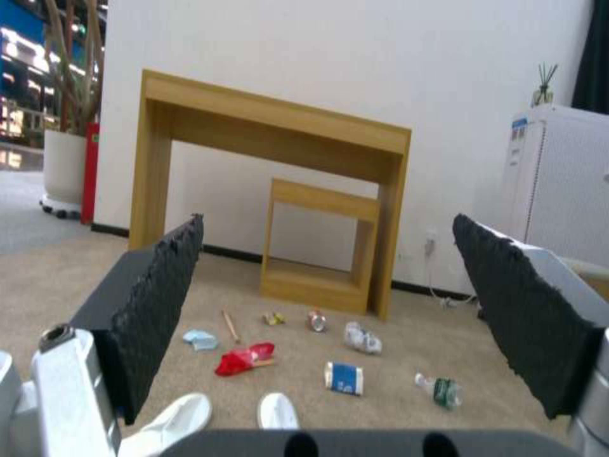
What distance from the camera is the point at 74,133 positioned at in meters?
2.260

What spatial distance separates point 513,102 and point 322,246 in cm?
158.4

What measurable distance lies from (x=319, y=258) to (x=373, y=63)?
1.074m

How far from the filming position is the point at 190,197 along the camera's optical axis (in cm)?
209.6

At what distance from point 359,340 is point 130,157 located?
69.34 inches

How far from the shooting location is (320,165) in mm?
1838

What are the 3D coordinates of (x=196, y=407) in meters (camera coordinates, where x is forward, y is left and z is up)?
(0.745, 0.269, -0.332)

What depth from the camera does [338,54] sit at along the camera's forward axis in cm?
204.8

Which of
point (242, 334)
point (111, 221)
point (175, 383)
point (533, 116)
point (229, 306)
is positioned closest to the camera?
point (175, 383)

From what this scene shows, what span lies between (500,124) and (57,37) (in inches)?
127.50

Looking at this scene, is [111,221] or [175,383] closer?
[175,383]

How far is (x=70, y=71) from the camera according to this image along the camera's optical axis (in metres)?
2.235

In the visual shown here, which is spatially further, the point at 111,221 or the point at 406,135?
the point at 111,221

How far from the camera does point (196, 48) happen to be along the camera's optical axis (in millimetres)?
1993

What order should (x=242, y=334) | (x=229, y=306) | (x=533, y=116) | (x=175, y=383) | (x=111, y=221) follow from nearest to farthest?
(x=175, y=383)
(x=242, y=334)
(x=229, y=306)
(x=533, y=116)
(x=111, y=221)

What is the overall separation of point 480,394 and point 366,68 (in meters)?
1.615

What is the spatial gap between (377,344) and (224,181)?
4.467ft

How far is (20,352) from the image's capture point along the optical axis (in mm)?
849

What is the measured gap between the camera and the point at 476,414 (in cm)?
99.9

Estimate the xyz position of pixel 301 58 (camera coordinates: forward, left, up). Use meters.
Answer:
(2.037, 0.028, 0.857)

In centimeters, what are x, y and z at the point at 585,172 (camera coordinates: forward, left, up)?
(161.4, -150.8, 22.4)

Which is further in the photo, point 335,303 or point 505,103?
point 505,103

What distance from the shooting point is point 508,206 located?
1.814 meters
